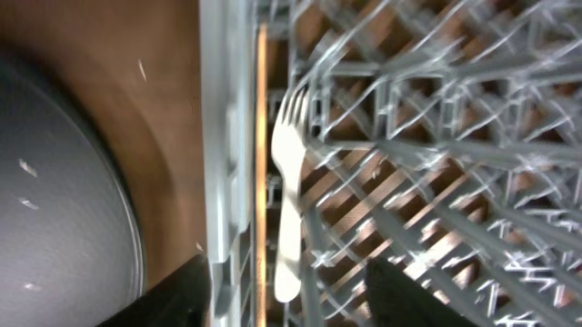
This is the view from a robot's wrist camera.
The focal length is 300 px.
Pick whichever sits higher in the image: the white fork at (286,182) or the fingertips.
the white fork at (286,182)
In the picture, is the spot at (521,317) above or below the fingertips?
below
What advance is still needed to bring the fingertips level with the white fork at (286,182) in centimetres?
11.6 cm
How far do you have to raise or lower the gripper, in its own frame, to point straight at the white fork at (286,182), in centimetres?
down 3.0 cm
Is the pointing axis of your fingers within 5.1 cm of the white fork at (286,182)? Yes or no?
yes
